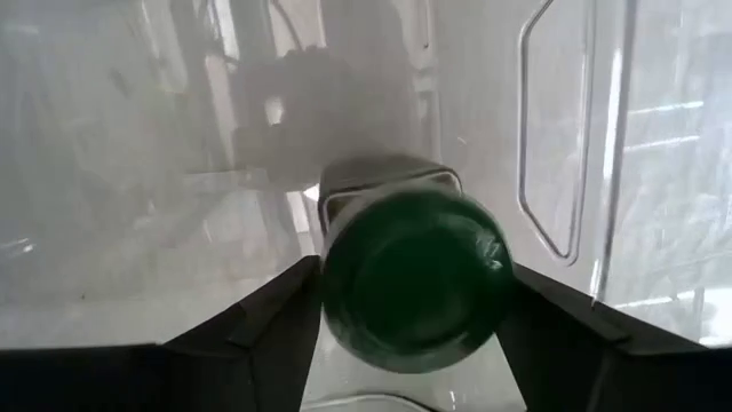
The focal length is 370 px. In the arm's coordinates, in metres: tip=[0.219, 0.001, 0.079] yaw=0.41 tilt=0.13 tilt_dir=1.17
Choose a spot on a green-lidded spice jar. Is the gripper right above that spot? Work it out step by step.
Green-lidded spice jar: pixel (414, 278)
Going straight down, the gripper lands at: (405, 271)
Error right in the image ≈ -0.002 m
Error up in the image ≈ 0.010 m
Image right, in the arm's axes = (cos(yaw), sin(yaw)) = (cos(0.41), sin(0.41)) = (0.917, 0.399)
Image up, in the arm's axes = (-sin(yaw), cos(yaw)) = (-0.399, 0.917)
Move = error right × image right + error up × image up = -0.002 × (0.917, 0.399) + 0.010 × (-0.399, 0.917) = (-0.006, 0.008) m
Goal = tip + move = (0.219, 0.001) + (-0.006, 0.008) = (0.213, 0.009) m
Length of the move = √((-0.006)² + 0.008²) = 0.010 m
Lined up (within 0.02 m)? 0.010 < 0.02, so yes
